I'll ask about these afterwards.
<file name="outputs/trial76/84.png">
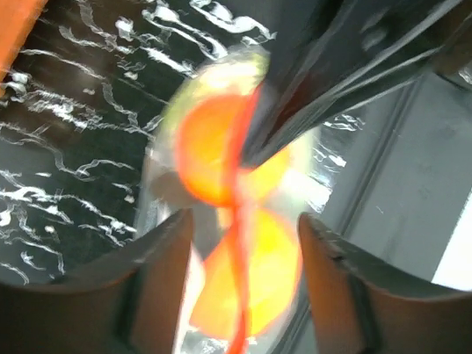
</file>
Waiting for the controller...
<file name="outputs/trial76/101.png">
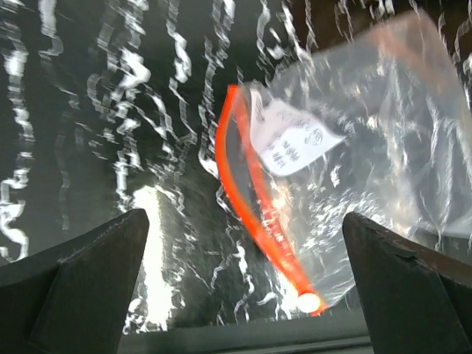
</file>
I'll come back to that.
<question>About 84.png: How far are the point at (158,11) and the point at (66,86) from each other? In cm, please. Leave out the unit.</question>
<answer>13.1</answer>
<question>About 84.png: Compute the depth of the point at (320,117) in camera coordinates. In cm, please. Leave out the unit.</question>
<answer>14.4</answer>
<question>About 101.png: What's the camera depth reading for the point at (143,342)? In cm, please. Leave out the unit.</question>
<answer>37.6</answer>
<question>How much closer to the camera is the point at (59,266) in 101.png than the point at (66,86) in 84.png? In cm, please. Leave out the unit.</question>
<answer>29.4</answer>
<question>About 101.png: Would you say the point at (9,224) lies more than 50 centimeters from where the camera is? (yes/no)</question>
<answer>no</answer>
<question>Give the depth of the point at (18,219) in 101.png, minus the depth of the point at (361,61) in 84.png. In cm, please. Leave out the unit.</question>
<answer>27.9</answer>
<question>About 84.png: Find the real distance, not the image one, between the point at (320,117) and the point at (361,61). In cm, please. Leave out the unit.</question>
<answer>5.4</answer>
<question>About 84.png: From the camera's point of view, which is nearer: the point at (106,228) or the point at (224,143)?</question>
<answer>point at (224,143)</answer>
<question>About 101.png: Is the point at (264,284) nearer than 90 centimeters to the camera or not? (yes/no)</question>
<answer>yes</answer>
